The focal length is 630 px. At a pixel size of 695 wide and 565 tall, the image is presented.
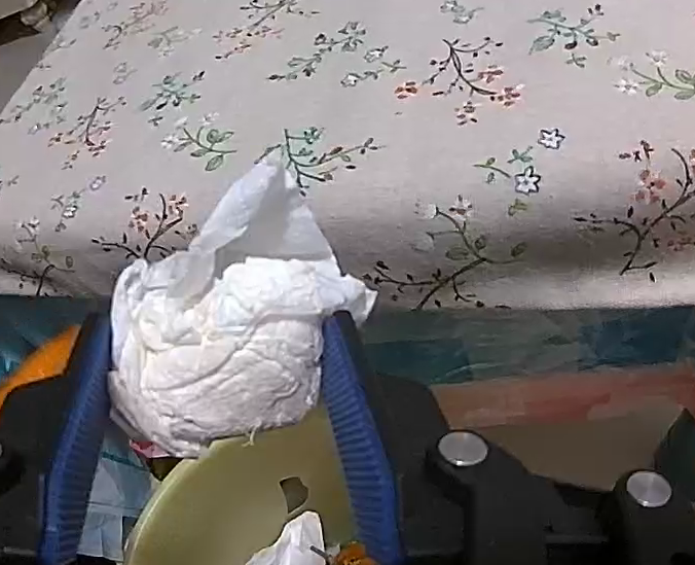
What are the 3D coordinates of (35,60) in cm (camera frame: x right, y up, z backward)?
(-83.3, 59.0, -147.7)

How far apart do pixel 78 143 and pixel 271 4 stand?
13.4cm

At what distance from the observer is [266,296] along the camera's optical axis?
11.7 centimetres

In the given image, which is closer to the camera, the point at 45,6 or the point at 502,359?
the point at 502,359

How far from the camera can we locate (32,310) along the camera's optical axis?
328 millimetres

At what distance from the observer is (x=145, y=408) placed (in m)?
0.11

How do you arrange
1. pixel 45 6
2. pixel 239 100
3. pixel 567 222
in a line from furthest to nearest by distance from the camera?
1. pixel 45 6
2. pixel 239 100
3. pixel 567 222

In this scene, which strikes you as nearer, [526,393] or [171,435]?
[171,435]

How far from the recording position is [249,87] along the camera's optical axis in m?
0.29

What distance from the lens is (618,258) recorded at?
8.31 inches

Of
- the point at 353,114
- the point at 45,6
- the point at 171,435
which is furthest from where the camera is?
the point at 45,6

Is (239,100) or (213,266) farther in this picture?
(239,100)

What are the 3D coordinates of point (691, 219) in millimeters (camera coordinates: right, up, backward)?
(119, 16, -193)

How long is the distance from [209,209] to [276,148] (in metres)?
0.04

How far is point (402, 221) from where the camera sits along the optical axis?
0.22 meters

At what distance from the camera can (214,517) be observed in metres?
0.41

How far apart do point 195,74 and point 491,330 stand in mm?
196

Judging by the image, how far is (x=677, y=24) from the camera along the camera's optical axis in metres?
0.22

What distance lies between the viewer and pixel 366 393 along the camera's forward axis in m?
0.10

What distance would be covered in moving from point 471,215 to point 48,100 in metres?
0.28

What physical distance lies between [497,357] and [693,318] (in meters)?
0.10

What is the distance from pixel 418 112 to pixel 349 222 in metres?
0.05

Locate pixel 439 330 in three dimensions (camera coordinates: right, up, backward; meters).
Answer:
(0.041, -0.022, -0.282)
